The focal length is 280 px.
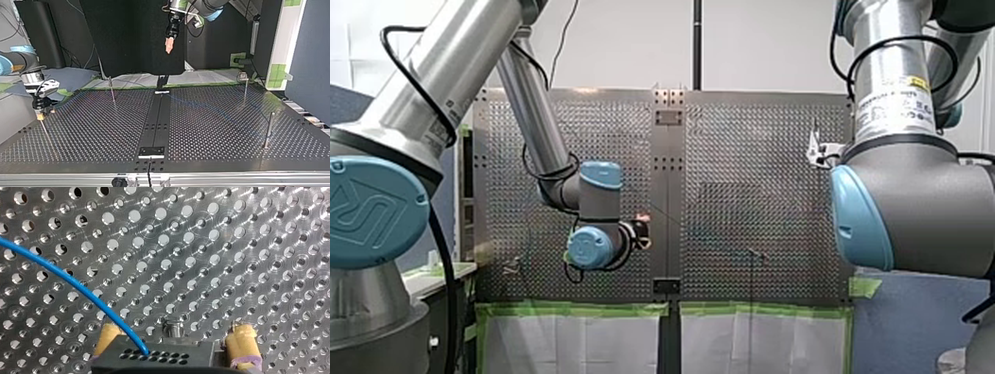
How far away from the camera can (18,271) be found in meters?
0.249

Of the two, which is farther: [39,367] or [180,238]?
[39,367]

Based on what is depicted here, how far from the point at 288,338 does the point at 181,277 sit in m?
0.127

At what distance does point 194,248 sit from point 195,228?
16 millimetres

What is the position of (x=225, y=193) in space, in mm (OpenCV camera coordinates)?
(49, -70, 232)

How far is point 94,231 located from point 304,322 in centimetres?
21.4

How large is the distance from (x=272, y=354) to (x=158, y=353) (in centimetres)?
20.4

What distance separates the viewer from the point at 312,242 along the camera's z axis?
246 mm

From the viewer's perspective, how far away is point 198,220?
0.238 m

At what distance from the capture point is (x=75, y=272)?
0.249 m

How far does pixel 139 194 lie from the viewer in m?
0.229

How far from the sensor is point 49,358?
279 mm

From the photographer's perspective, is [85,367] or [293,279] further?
[85,367]

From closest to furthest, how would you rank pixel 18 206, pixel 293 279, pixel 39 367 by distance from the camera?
pixel 18 206
pixel 293 279
pixel 39 367

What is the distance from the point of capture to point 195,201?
233mm

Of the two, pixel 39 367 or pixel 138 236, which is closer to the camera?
pixel 138 236

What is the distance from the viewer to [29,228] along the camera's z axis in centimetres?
24.0

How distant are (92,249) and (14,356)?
5.25 inches

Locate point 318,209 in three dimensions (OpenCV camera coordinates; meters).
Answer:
(0.128, -0.059, 0.237)

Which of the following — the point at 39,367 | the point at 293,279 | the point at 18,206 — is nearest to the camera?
the point at 18,206

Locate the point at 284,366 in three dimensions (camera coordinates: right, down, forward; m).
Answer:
(0.124, 0.090, 0.291)

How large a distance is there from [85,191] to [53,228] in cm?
4.1

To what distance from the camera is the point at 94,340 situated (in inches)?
10.80
